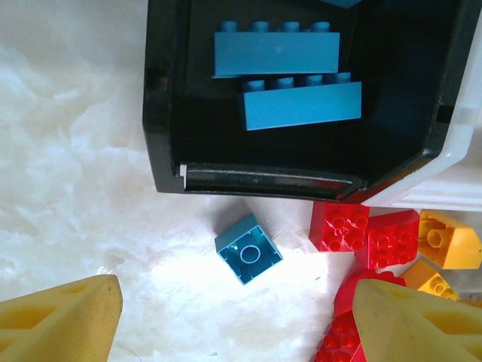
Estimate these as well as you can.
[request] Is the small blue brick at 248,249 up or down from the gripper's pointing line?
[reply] Down.
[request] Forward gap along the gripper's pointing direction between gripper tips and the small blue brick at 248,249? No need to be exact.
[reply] 9 cm.
